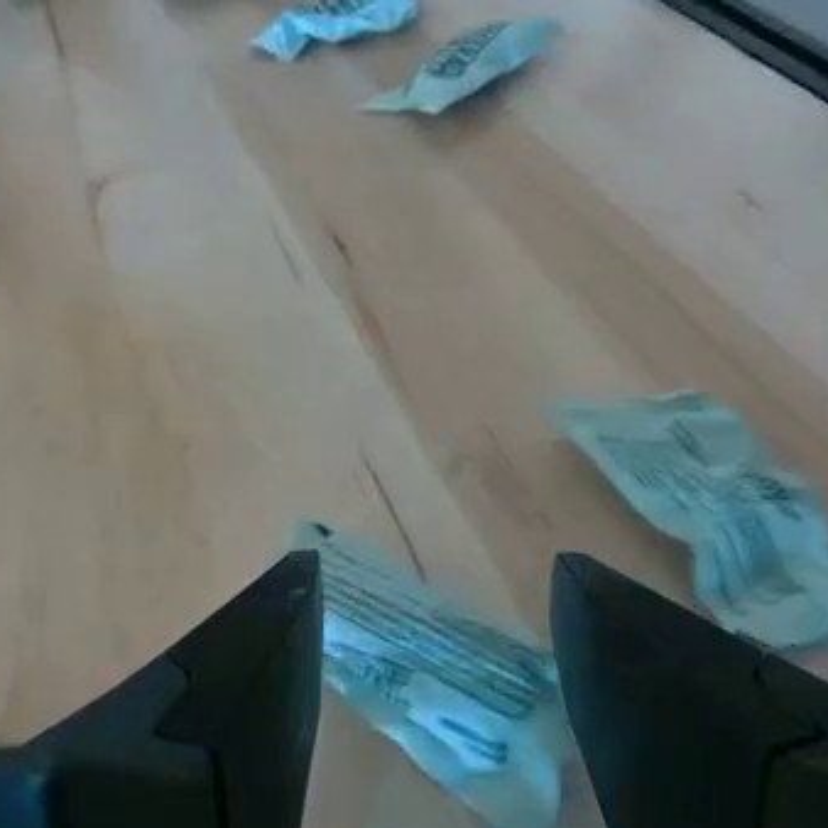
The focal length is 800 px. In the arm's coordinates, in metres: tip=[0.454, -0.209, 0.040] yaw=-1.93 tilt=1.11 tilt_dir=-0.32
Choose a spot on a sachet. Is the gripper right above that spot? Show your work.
Sachet: pixel (429, 682)
Where the gripper would land: (442, 627)
Gap right in the image ≈ -0.003 m
Gap up in the image ≈ -0.007 m
Image right, in the arm's axes = (cos(yaw), sin(yaw)) = (cos(-1.93), sin(-1.93)) = (-0.352, -0.936)
Image up, in the arm's axes = (-sin(yaw), cos(yaw)) = (0.936, -0.352)
Move = gap right · image right + gap up · image up = -0.003 · (-0.352, -0.936) + (-0.007) · (0.936, -0.352) = (-0.005, 0.005) m
New position = tip + move = (0.454, -0.209) + (-0.005, 0.005) = (0.449, -0.204) m
Distance to move = √((-0.005)² + 0.005²) = 0.007 m
Lined up (within 0.02 m)? 0.007 < 0.02, so yes
